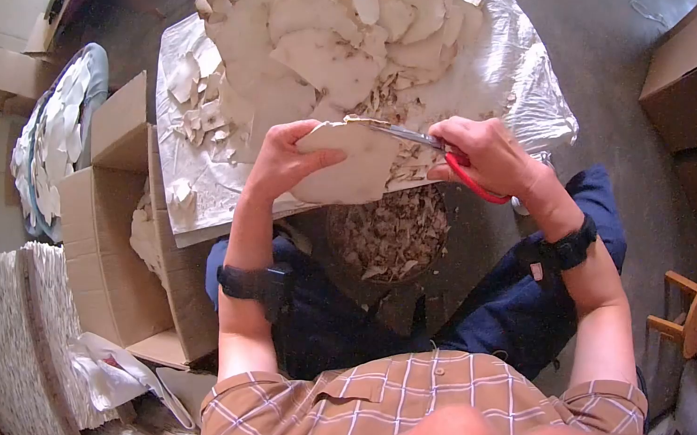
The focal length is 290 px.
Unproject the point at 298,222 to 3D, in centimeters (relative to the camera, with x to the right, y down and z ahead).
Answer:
(-13.2, 1.4, 75.0)

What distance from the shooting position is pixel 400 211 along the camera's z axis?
676 mm

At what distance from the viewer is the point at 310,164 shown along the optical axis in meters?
0.296

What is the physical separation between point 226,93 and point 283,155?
307 mm

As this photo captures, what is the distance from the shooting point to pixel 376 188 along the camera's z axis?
0.356 meters

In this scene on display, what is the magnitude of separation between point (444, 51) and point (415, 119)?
0.124m

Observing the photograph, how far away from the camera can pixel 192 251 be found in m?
0.593

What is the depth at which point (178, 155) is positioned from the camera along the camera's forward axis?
1.803 feet

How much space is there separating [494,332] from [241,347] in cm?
36.4

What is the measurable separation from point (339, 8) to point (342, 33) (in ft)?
0.129

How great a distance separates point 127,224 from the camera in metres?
0.774

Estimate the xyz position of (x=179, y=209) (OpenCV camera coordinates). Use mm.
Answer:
(-362, -17, 541)

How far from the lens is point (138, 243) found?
0.793 m

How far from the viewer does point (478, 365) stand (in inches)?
10.09

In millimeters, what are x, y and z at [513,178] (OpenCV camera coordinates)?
(169, -38, 257)

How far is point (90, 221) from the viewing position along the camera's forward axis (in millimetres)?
653
